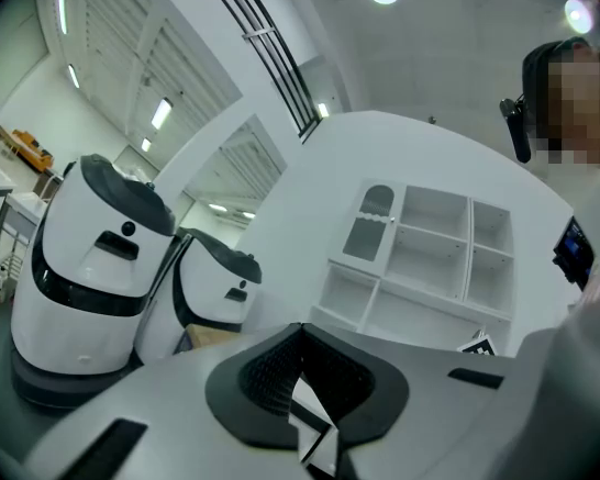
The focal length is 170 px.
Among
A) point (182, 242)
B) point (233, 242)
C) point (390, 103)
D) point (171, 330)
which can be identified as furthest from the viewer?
point (233, 242)

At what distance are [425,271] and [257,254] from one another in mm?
1308

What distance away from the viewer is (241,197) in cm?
399.0

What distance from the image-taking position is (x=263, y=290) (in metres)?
1.277

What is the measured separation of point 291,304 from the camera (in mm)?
1127

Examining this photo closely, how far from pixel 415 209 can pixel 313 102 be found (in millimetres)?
2415

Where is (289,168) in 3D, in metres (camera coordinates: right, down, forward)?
(-0.129, -0.887, 1.958)

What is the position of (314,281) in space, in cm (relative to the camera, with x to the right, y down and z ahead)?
(10.4, 29.3, 113.7)

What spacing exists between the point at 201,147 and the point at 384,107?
14.506 feet

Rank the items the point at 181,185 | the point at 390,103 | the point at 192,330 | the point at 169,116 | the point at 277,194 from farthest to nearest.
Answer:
1. the point at 390,103
2. the point at 169,116
3. the point at 277,194
4. the point at 181,185
5. the point at 192,330

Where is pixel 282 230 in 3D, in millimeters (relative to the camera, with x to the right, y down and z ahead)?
(-155, -90, 1494)

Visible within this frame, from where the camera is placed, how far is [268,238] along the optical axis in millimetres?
1518

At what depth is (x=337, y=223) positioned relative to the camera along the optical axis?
4.186 ft

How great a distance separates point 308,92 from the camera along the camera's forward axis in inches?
81.64

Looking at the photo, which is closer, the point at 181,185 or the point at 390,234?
the point at 390,234

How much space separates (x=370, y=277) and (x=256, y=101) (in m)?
1.876

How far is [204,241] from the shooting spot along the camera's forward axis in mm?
842

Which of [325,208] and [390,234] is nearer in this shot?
[390,234]

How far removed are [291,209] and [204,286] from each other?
1.056 meters

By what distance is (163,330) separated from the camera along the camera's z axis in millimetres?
622

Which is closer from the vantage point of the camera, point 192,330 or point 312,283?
point 192,330

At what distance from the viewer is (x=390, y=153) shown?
137.8cm

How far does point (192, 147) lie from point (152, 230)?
97.9 centimetres
